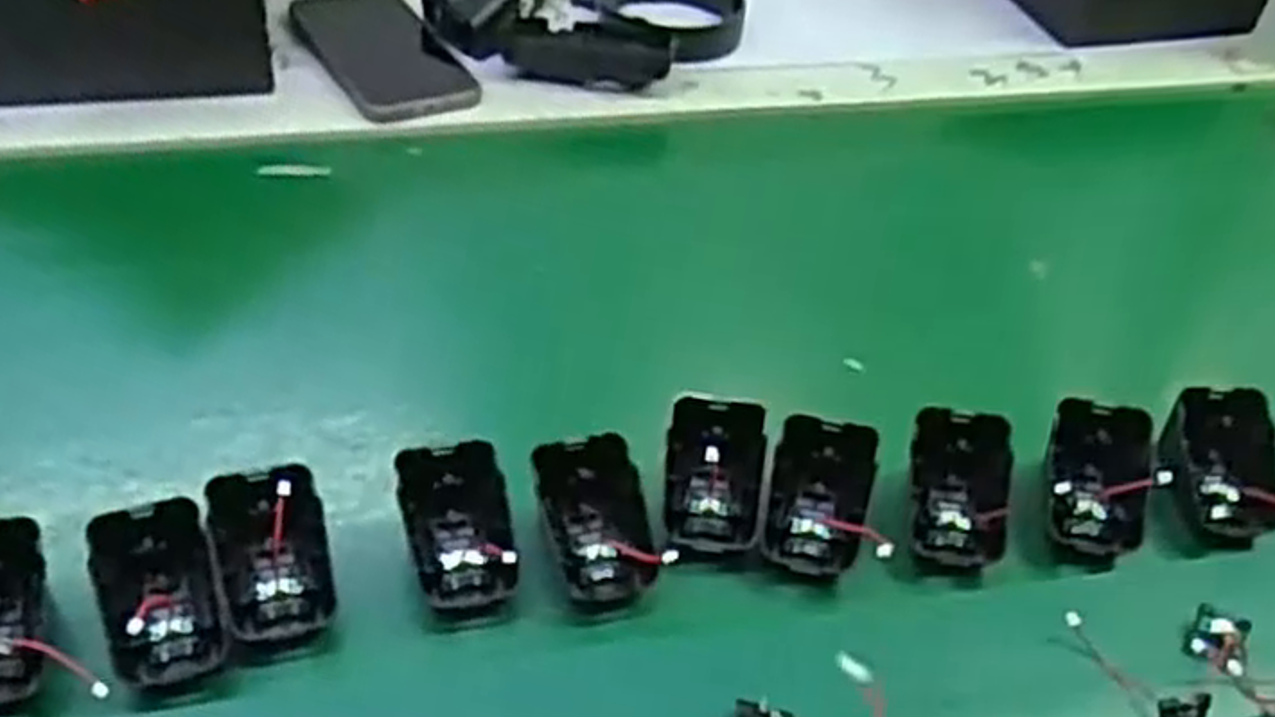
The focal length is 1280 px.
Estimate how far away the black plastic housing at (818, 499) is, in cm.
55.7
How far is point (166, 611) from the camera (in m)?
0.48
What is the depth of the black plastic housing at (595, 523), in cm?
53.7
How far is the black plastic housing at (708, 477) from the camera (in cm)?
55.8
